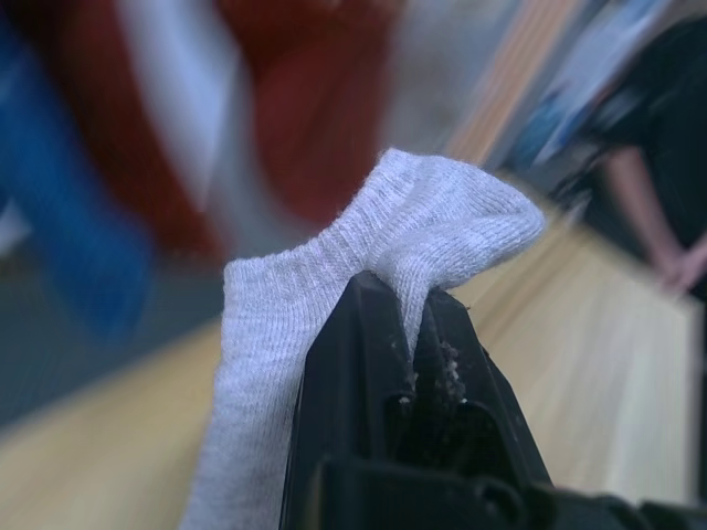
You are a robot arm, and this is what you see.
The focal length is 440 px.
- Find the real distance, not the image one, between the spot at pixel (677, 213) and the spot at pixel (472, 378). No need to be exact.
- 42 inches
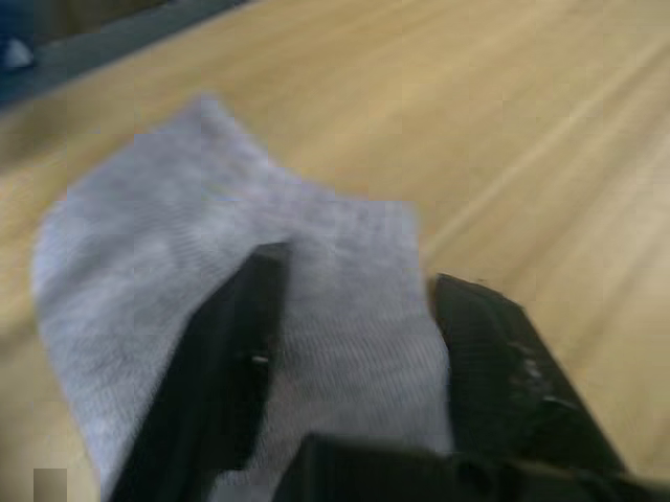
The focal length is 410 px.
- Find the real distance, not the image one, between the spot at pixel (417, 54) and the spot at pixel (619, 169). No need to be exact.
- 4 inches
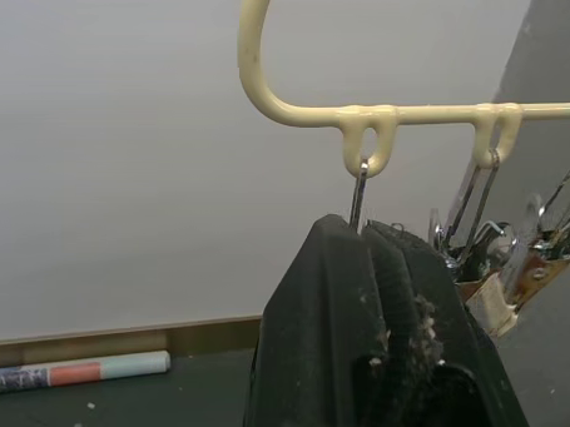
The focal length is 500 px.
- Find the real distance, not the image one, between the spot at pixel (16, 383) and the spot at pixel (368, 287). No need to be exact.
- 41 inches
